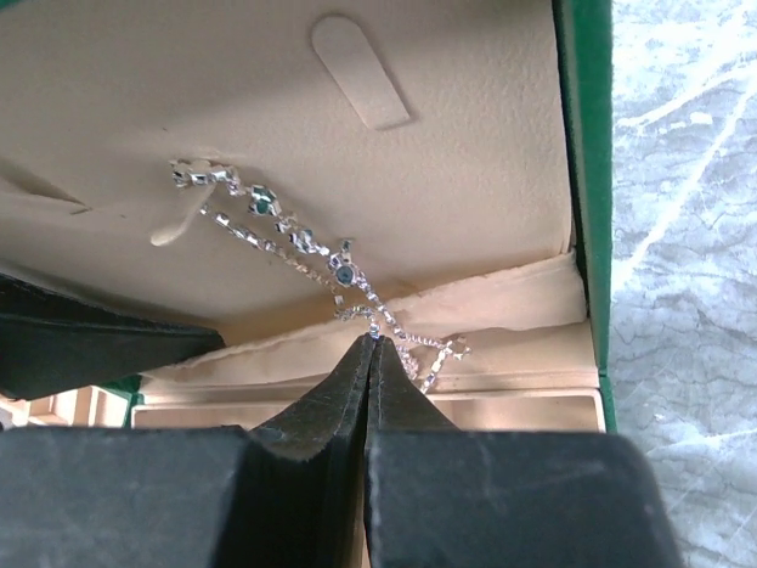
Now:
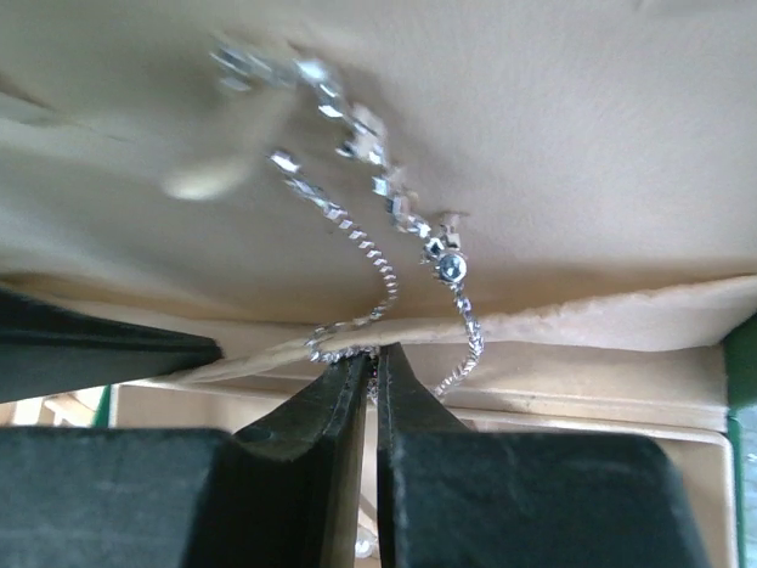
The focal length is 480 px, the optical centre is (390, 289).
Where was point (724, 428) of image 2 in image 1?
[598, 384]
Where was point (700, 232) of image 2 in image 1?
[500, 237]
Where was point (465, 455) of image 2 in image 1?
on the gripper
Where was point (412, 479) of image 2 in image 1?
on the gripper
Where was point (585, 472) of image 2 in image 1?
on the gripper
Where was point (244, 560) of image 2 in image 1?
on the gripper
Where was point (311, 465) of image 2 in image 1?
on the gripper
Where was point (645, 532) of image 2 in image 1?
on the gripper
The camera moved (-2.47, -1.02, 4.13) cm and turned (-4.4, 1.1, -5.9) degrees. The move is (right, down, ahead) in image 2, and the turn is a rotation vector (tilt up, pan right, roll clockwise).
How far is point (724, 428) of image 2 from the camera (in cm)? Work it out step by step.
Match in image 1: (598, 384)
Lens distortion: small
Without the rotation = (598, 384) rotated by (4.4, -1.1, 5.9) degrees = (576, 366)
Parallax in x = 576 − 724 = -148 px
Pixels from centre = 576 − 390 = 186 px
Depth = (focal length × move right − pixels from centre × move ahead) ÷ parallax = (480 × (-2.47) − 186 × 4.13) ÷ (-148) = (-1185.6 − 768.18) ÷ (-148) = -1953.78 ÷ (-148) = 13.2 cm
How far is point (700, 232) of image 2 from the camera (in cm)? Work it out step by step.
Match in image 1: (500, 237)
Lens distortion: small
Without the rotation = (500, 237) rotated by (4.4, -1.1, 5.9) degrees = (498, 211)
Parallax in x = 498 − 700 = -202 px
Pixels from centre = 498 − 390 = 108 px
Depth = (focal length × move right − pixels from centre × move ahead) ÷ parallax = (480 × (-2.47) − 108 × 4.13) ÷ (-202) = (-1185.6 − 446.04) ÷ (-202) = -1631.64 ÷ (-202) = 8.1 cm
